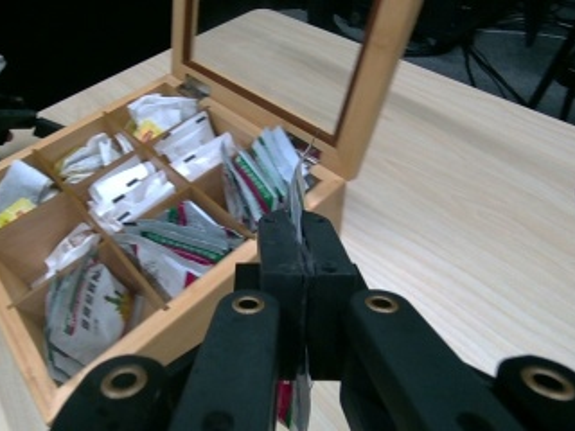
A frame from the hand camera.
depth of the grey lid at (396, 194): not in frame
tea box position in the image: (171, 324)
